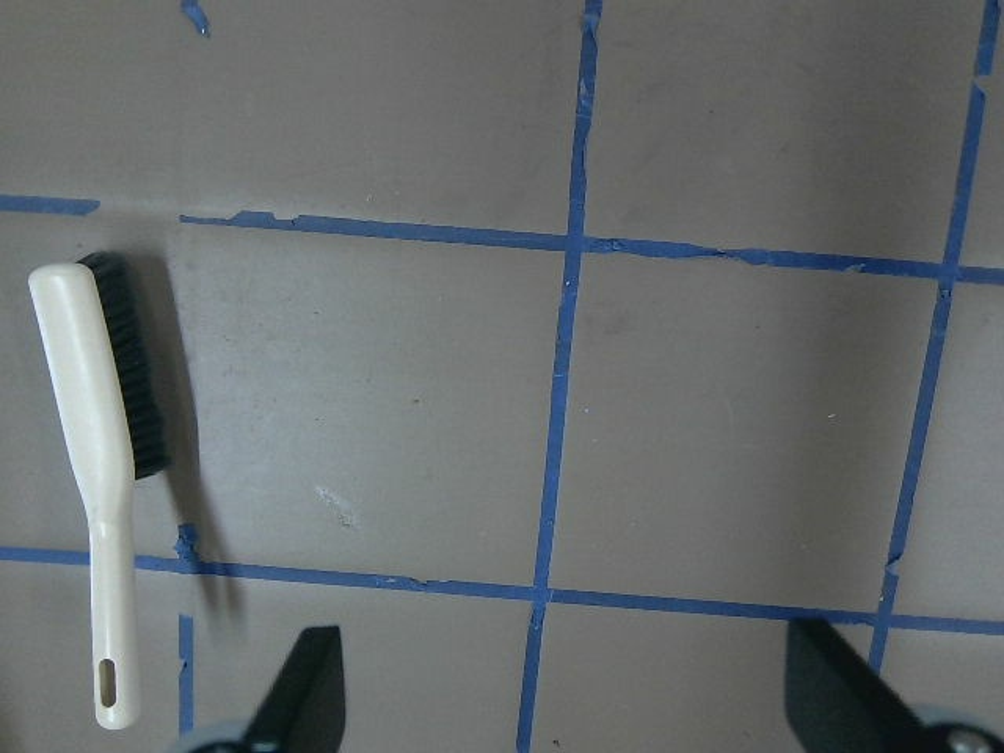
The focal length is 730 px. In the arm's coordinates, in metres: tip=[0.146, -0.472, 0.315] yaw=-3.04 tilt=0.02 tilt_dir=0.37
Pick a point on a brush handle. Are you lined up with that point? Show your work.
Brush handle: pixel (113, 576)
Going straight down, the gripper lands at: (533, 408)
Error right in the picture ~ -0.253 m
Error up in the picture ~ -0.089 m
Picture right, in the arm's axes = (cos(yaw), sin(yaw)) = (cos(-3.04), sin(-3.04)) = (-0.995, -0.101)
Picture up, in the arm's axes = (-sin(yaw), cos(yaw)) = (0.101, -0.995)
Move = error right * picture right + error up * picture up = -0.253 * (-0.995, -0.101) + (-0.089) * (0.101, -0.995) = (0.243, 0.114) m
Goal = tip + move = (0.146, -0.472) + (0.243, 0.114) = (0.389, -0.358) m
Length of the move = sqrt(0.243**2 + 0.114**2) = 0.268 m
Lined up (within 0.02 m)? 0.268 >= 0.02, so no
